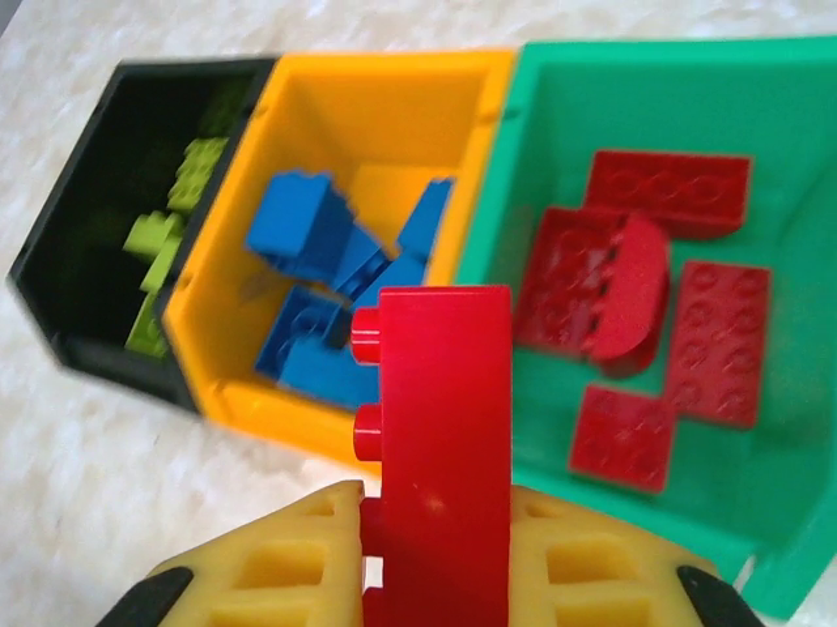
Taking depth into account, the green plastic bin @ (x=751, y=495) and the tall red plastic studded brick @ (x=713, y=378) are 4.4 cm apart.
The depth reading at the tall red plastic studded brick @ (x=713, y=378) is 19.3 cm.
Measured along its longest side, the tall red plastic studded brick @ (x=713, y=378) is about 6.2 cm.
